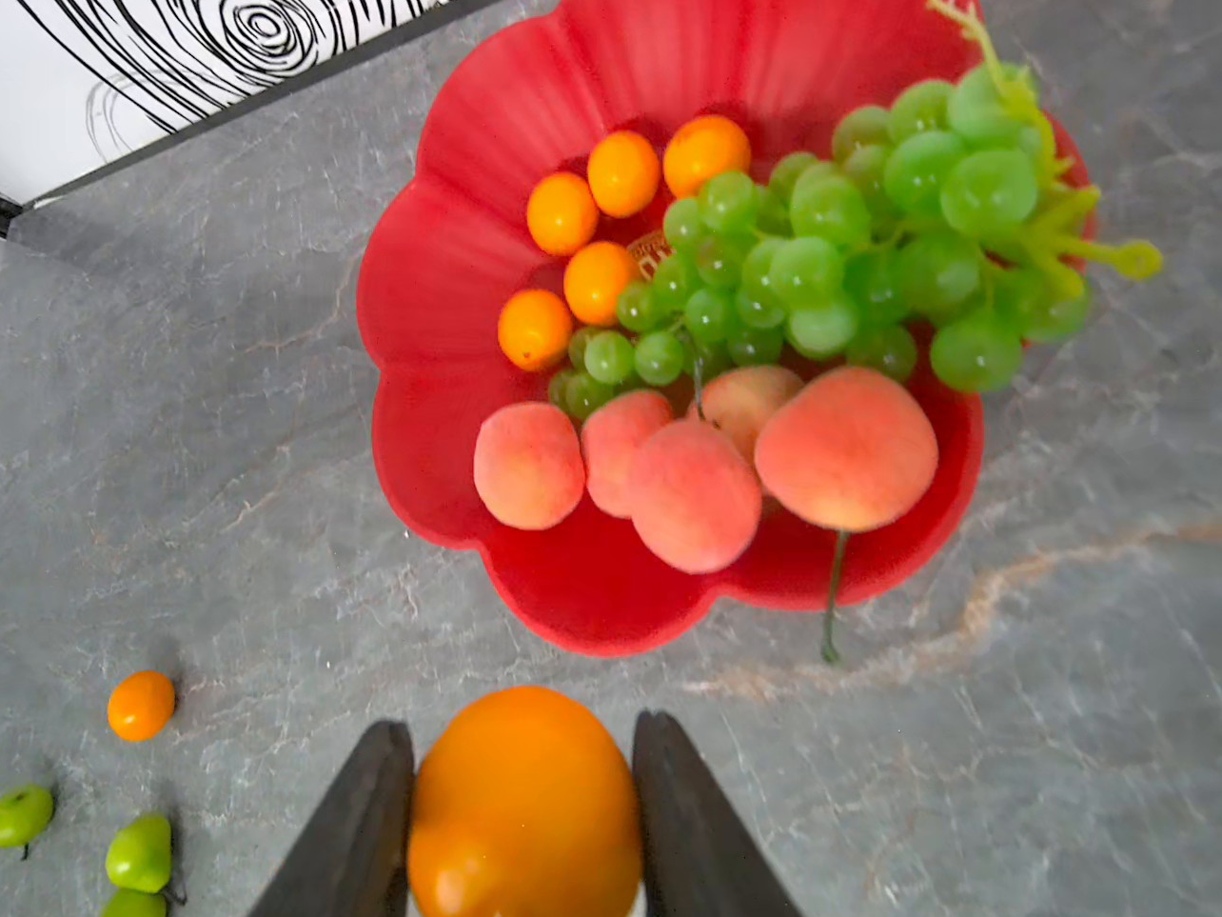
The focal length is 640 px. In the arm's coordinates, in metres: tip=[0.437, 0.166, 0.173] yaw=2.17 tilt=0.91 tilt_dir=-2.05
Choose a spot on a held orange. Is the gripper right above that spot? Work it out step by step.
Held orange: at (521, 833)
Going straight down, the gripper lands at: (512, 748)
Error right in the image ≈ 0.010 m
Error up in the image ≈ -0.005 m
Image right, in the arm's axes = (cos(yaw), sin(yaw)) = (cos(2.17), sin(2.17)) = (-0.564, 0.826)
Image up, in the arm's axes = (-sin(yaw), cos(yaw)) = (-0.826, -0.564)
Move = error right · image right + error up · image up = 0.010 · (-0.564, 0.826) + (-0.005) · (-0.826, -0.564) = (-0.002, 0.011) m
Target = tip + move = (0.437, 0.166) + (-0.002, 0.011) = (0.435, 0.177) m
Distance to move = √((-0.002)² + 0.011²) = 0.011 m
Lined up (within 0.02 m)? 0.011 < 0.02, so yes
